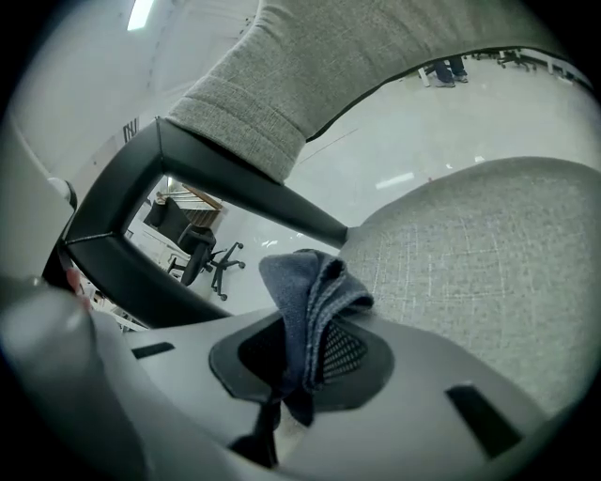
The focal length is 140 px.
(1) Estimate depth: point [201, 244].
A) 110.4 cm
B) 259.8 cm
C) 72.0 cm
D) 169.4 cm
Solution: A
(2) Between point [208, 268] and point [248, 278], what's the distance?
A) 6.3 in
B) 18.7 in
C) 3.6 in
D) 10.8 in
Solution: B
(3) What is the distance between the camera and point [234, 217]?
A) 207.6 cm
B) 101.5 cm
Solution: A
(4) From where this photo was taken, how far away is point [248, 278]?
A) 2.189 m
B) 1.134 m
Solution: B
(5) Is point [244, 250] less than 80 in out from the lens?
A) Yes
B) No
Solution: A
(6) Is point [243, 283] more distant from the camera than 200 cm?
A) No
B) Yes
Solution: A
